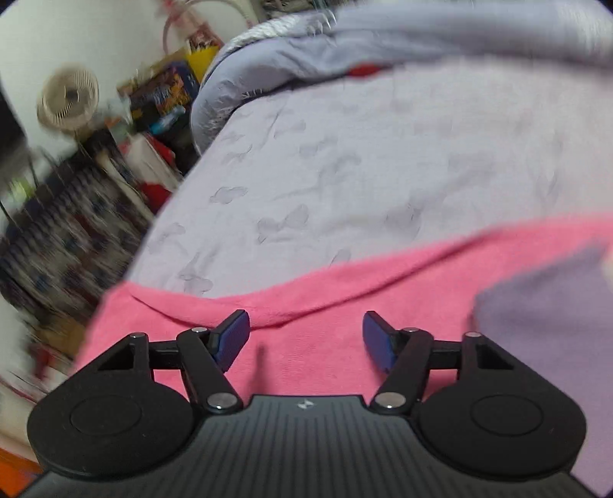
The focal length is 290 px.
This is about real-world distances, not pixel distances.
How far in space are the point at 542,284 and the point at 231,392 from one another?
0.171 meters

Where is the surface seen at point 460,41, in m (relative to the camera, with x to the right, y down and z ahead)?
(0.331, -0.451, 0.429)

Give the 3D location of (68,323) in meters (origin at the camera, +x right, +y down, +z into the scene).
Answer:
(-0.806, 0.246, 0.688)

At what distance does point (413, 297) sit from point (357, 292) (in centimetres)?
3.5

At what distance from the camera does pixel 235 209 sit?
29.4 centimetres

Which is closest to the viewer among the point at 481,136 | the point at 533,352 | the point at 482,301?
the point at 533,352

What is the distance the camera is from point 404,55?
1.545 feet

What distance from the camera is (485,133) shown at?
264 mm

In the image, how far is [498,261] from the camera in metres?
0.158

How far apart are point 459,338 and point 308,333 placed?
0.292 ft

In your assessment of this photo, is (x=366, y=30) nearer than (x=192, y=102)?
Yes

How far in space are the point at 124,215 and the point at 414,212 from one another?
1.191 meters

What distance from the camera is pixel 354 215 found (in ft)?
0.760

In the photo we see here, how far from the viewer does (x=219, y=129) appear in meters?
0.614

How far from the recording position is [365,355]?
0.150m

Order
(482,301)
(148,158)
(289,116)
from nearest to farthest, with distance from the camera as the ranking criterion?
1. (482,301)
2. (289,116)
3. (148,158)

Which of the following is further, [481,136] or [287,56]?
[287,56]

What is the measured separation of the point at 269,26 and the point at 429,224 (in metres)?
0.613

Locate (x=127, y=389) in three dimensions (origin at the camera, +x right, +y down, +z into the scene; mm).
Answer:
(-46, 35, 56)

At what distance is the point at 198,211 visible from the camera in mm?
314

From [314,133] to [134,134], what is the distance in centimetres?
122.0

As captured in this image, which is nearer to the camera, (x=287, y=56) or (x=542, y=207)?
(x=542, y=207)

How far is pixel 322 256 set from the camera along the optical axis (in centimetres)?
21.4
